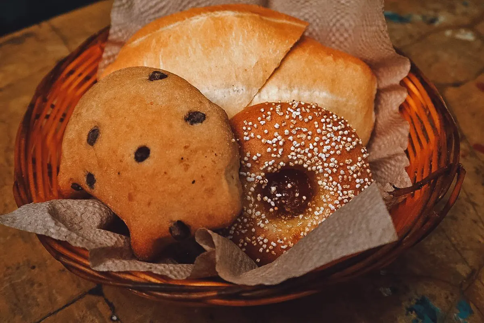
Find the true width of the sugar-topped pastry at <293, 173>.
4.0 inches

Where along the depth axis is the jam filling at <288, 191>, counting from the camera?
14.6 inches

Longest side of the crusty bread roll at <254, 61> — how long?
6.5 inches

How far is the wicker basket at <406, 214> to the jam filling at <288, 191>?
2.8 inches

Across, is the jam filling at <288, 191> bigger than 0.76 inches? Write 1 for yes and 0 for no.
1

How far from the sugar-topped pastry at <293, 173> is the crusty bread roll at <254, 61>?
3.1 inches

What's the biggest dimension of the wicker basket at <406, 214>?
10.5 inches

Give your best guess for how wide the crusty bread roll at <254, 61> is.
2.9 inches

